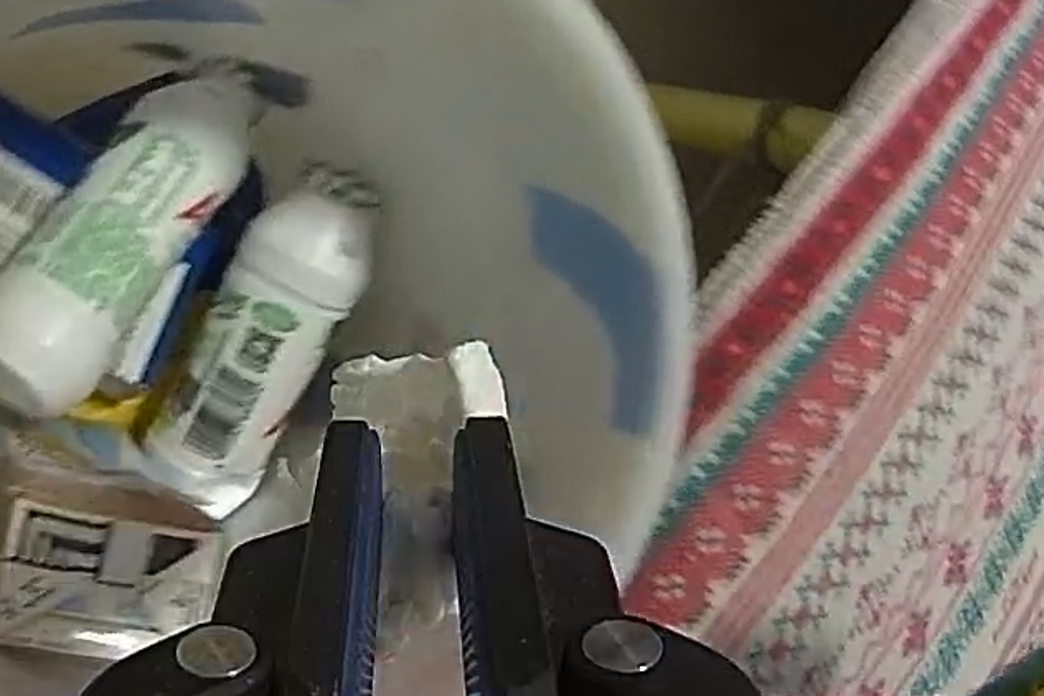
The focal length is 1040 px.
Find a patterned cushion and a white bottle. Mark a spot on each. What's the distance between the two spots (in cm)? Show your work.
Patterned cushion: at (957, 363), depth ~ 27.3 cm
White bottle: at (40, 333), depth ~ 24.0 cm
Difference in the image plane ~ 25.2 cm
Depth difference = 27.3 - 24.0 = 3.3 cm
Straight-line distance = sqrt(difference in the image plane**2 + depth difference**2) = sqrt(25.2**2 + 3.3**2) = 25.4 cm
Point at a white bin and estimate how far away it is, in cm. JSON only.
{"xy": [416, 43], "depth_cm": 24.3}
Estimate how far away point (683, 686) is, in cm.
6.7
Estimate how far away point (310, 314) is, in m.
0.293
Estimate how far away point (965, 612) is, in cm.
27.8
